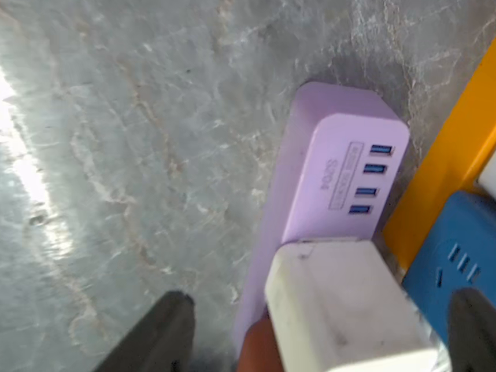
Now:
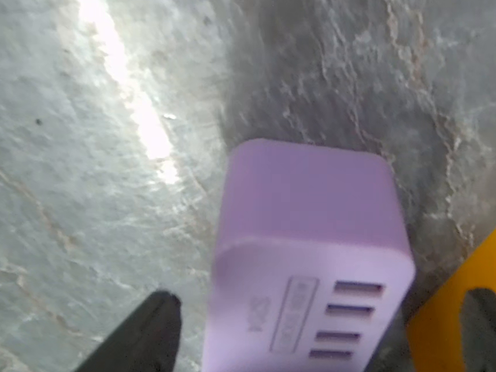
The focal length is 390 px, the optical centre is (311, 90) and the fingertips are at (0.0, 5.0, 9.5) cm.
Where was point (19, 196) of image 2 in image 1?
[155, 130]
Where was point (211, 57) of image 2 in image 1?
[296, 29]
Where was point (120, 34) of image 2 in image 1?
[253, 14]
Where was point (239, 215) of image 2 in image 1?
[322, 108]
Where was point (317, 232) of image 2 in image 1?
[362, 113]
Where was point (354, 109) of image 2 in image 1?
[364, 61]
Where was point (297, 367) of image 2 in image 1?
[342, 223]
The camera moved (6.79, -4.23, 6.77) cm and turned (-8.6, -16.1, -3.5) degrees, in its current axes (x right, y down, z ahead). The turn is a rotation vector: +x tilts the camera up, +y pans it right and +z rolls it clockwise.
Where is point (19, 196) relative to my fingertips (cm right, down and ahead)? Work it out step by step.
In image 1: (155, 130)
Lens distortion: small
Without the rotation = (155, 130) rotated by (8.6, 16.1, 3.5) degrees = (272, 65)
Disparity in x = 272 - 19 = 253 px
Pixels from centre = 272 - 311 = -39 px
Depth = (focal length * move right - pixels from centre * move ahead) / disparity = (390 * 6.79 - (-39) * 6.77) / 253 = (2648.1 - (-264.03)) / 253 = 2912.13 / 253 = 11.5 cm
Right of the camera ~ -8.6 cm
Down from the camera ~ 2.9 cm
Offset = (right, down, depth) - fingertips = (-8.6, 2.9, 11.5) - (0.0, 5.0, 9.5) = (-8.6, -2.1, 2.0) cm
Between the fingers? no
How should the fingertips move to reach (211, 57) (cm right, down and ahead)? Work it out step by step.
In image 1: (296, 29)
Lens distortion: small
Without the rotation = (296, 29) rotated by (8.6, 16.1, 3.5) degrees = (415, -34)
Disparity in x = 415 - 211 = 204 px
Pixels from centre = 415 - 311 = 104 px
Depth = (focal length * move right - pixels from centre * move ahead) / disparity = (390 * 6.79 - 104 * 6.77) / 204 = (2648.1 - 704.08) / 204 = 1944.02 / 204 = 9.5 cm
Right of the camera = (x - centre x) * depth / focal length = (211 - 311) * 9.5 / 390 = -2.4 cm
Down from the camera = (y - centre y) * depth / focal length = (57 - 90) * 9.5 / 390 = -0.8 cm
Offset = (right, down, depth) - fingertips = (-2.4, -0.8, 9.5) - (0.0, 5.0, 9.5) = (-2.4, -5.8, 0.0) cm
Between the fingers? no
